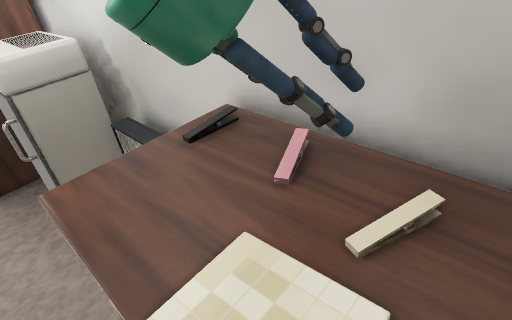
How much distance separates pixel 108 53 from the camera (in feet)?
2.778

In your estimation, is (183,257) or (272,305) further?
(183,257)

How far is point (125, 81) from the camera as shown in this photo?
853mm

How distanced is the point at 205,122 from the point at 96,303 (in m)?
0.557

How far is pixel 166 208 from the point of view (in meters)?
0.330

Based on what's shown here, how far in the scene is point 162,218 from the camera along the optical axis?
0.318 m

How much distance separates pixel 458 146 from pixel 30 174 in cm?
136.1

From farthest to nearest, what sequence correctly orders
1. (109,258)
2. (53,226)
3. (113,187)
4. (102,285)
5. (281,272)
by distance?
(53,226)
(113,187)
(109,258)
(102,285)
(281,272)

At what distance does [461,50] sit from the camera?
0.284 metres

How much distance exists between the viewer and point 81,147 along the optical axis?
858mm

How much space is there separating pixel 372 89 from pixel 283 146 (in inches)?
4.64

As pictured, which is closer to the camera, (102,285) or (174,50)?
(174,50)

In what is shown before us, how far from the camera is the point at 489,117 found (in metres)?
0.293

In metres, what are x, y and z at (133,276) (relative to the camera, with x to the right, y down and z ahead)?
(-0.097, 0.092, 0.264)

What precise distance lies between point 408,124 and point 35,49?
773 mm

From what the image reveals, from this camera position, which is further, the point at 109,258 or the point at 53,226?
the point at 53,226

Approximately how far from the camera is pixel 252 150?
1.318ft

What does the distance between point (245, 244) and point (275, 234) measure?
0.029 m

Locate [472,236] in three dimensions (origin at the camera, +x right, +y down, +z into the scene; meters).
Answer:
(0.165, 0.058, 0.254)

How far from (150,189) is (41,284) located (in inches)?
26.41

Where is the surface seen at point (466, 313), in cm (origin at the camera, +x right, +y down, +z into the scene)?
(13.0, 9.5, 20.6)

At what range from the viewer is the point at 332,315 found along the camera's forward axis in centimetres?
20.8

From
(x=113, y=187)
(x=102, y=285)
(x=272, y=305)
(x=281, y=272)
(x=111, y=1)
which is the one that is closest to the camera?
(x=111, y=1)
